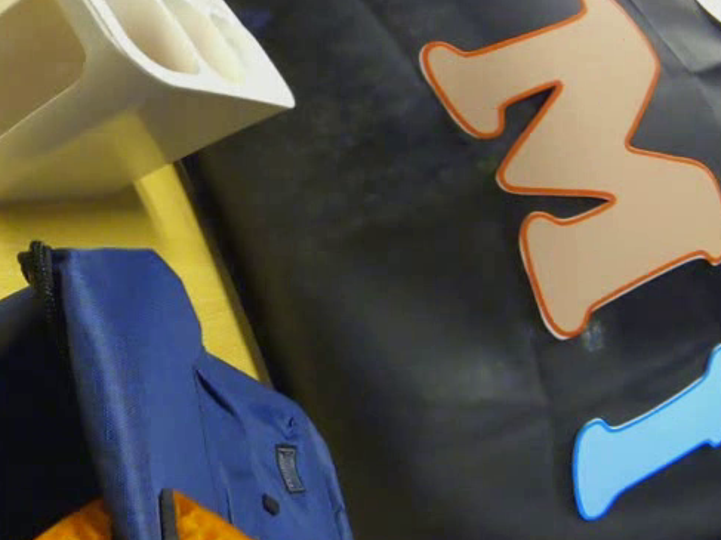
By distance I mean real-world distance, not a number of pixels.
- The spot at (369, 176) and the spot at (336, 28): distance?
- Just about 206 mm.
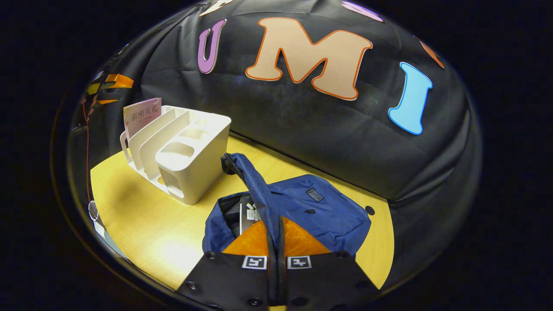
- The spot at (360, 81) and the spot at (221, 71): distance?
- Just about 485 mm.
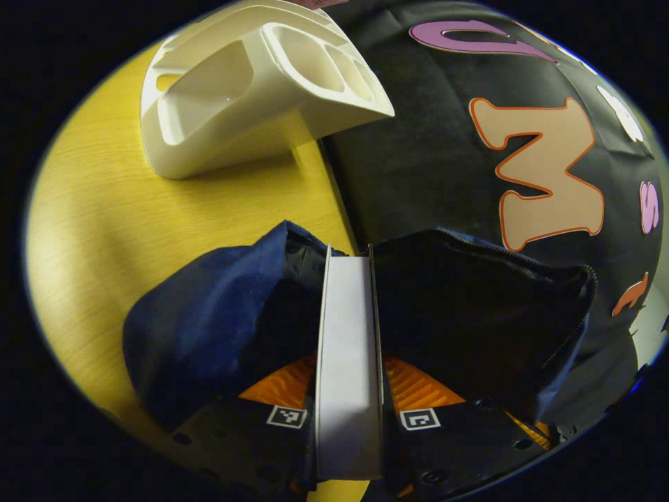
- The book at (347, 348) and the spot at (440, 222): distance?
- Just about 364 mm.
